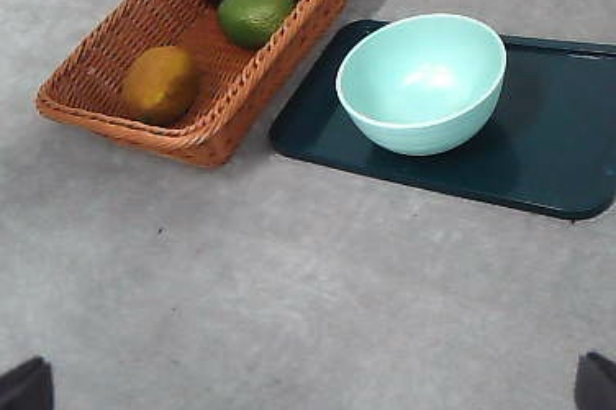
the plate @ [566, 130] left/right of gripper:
Right.
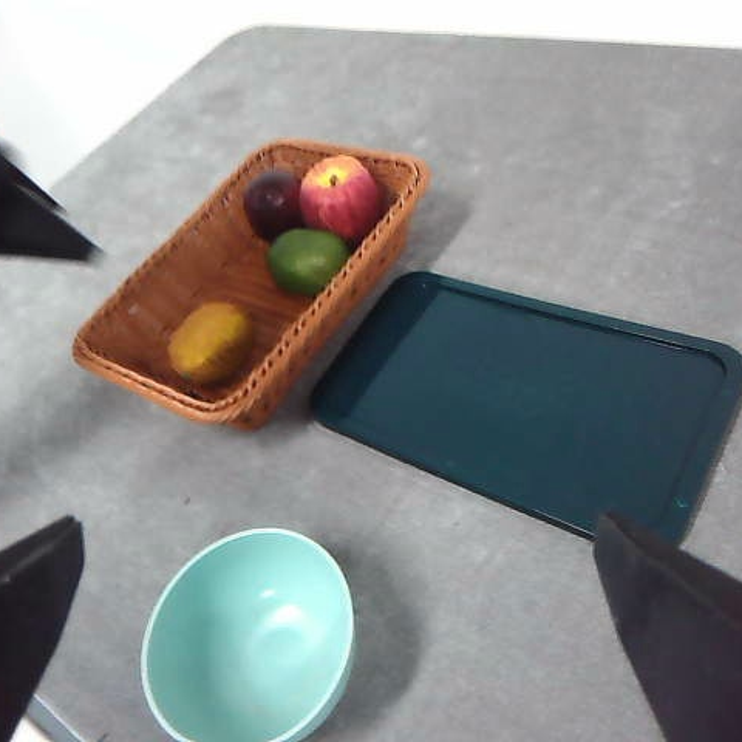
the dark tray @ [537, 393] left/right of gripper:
Right.
